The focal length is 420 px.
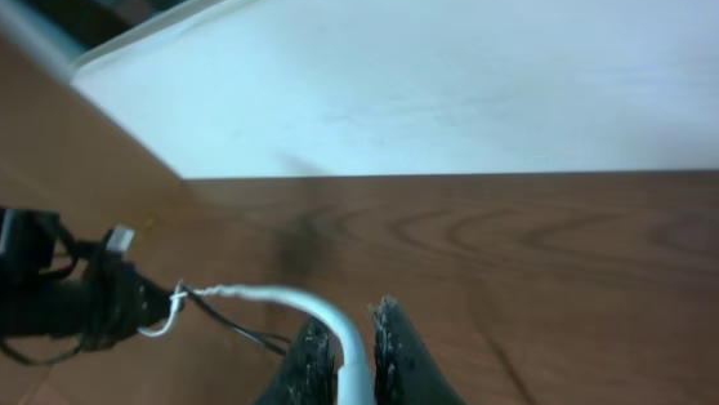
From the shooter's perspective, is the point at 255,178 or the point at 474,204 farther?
the point at 255,178

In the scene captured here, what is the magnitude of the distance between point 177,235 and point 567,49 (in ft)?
2.819

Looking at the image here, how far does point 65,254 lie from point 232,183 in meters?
0.553

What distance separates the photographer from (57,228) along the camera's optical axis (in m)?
0.401

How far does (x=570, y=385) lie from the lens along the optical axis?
1.401 ft

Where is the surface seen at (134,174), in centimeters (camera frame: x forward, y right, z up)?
(103.0, -56.8, 7.0)

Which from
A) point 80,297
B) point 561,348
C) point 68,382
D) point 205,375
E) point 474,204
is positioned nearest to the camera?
point 80,297

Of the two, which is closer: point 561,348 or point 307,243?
point 561,348

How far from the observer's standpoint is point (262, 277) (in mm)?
734

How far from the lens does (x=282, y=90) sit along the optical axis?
0.648 meters

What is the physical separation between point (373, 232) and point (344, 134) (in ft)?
0.546

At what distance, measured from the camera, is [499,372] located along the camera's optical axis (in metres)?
0.465

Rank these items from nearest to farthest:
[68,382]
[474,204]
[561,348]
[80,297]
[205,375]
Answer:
[80,297]
[561,348]
[474,204]
[205,375]
[68,382]

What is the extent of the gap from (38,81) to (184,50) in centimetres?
46.8

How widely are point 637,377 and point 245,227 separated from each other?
2.203ft

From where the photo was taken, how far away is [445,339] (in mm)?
515

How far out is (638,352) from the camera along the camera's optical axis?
1.369ft

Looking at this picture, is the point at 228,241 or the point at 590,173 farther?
the point at 228,241

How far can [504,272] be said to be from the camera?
530 mm

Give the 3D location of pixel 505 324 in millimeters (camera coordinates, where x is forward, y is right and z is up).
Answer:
(492, 168, -140)

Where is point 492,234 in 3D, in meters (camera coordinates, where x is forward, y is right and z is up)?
(0.570, 0.179, -0.042)

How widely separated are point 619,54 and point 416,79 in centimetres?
21.8

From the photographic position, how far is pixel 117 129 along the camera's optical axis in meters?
0.996
